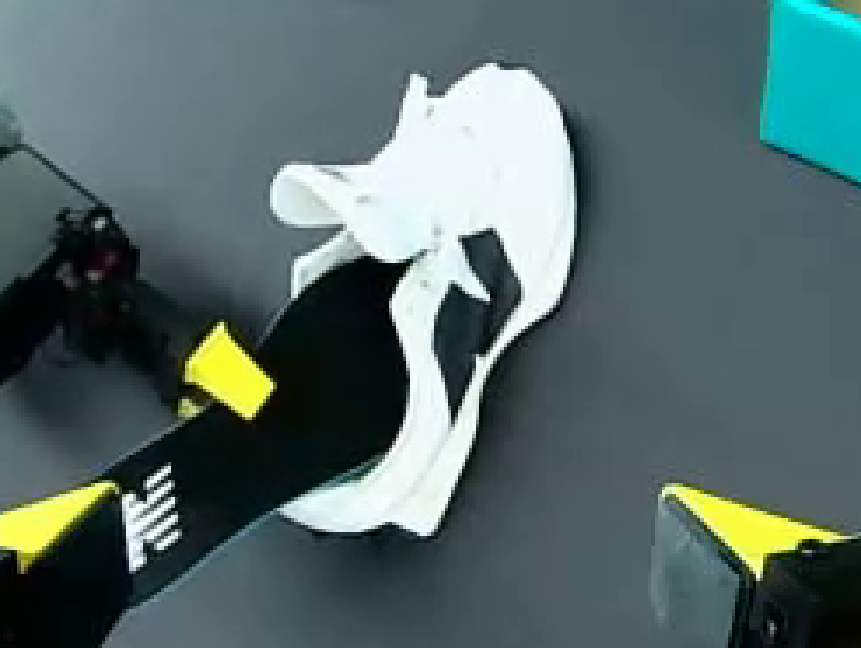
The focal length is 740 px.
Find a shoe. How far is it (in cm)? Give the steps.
Pixel: (460, 201)
Opposite edges: (417, 78), (438, 523)
Span in the image = √((438 - 417)² + (523 - 78)²) = 445 px
Real span ≈ 25.2 cm
Depth = focal length × real span / span in the image = 740 × 25.2 / 445 = 41.9 cm
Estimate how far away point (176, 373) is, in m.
0.327
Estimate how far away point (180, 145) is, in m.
0.593
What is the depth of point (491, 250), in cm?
39.2
